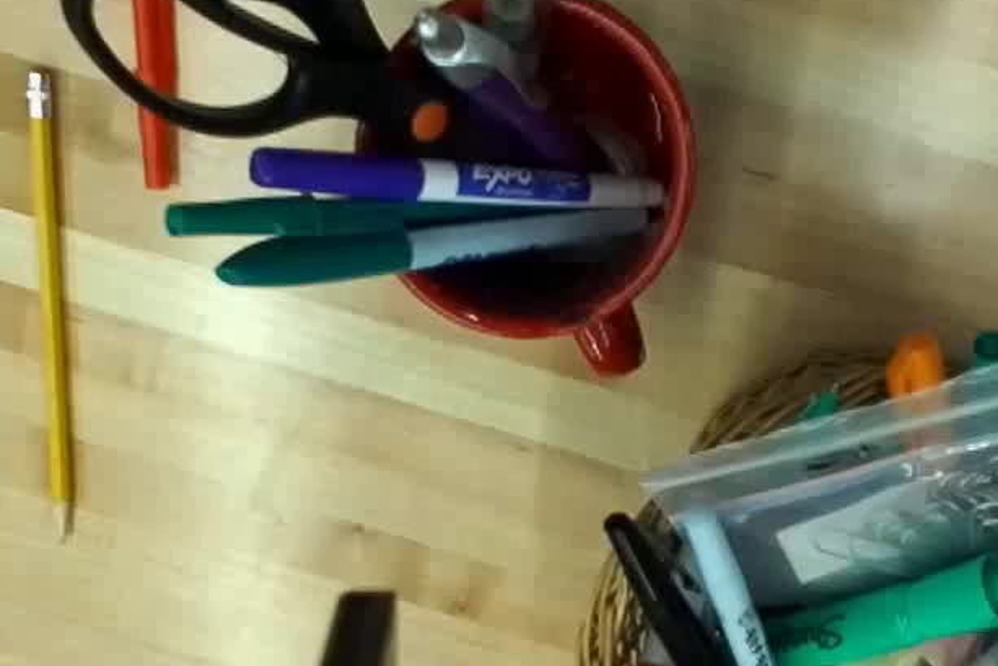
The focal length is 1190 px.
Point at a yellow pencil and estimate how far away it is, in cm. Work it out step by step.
Location: (41, 80)
Endpoints: (38, 70), (65, 537)
Apparent size = sqrt((65 - 38)^2 + (537 - 70)^2) = 468 px
Real size ≈ 17.2 cm
Depth = focal length * real size / apparent size = 1190 * 17.2 / 468 = 43.7 cm
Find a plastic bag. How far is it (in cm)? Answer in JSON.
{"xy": [945, 474], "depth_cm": 28.3}
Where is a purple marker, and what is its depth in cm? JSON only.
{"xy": [373, 178], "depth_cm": 30.5}
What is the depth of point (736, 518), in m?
0.288
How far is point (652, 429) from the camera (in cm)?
42.1
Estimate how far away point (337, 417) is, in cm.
43.6
